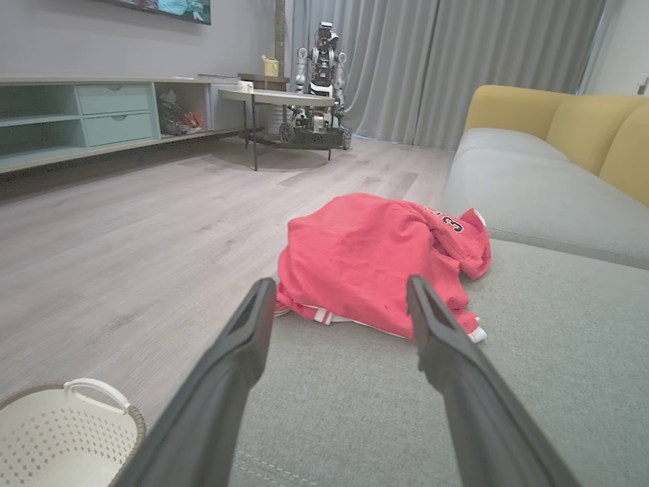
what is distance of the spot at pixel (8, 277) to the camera 97.0 cm from the camera.
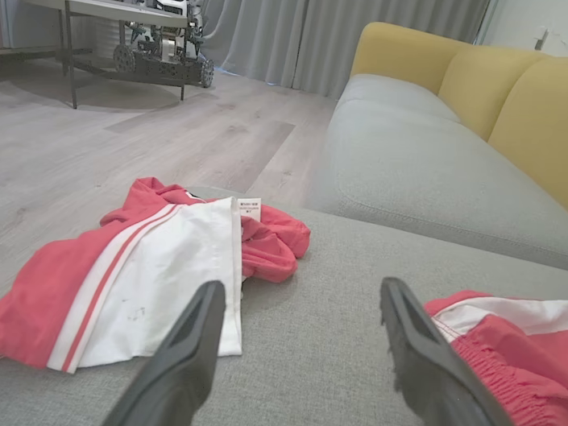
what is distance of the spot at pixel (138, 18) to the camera 184.1 cm from the camera.
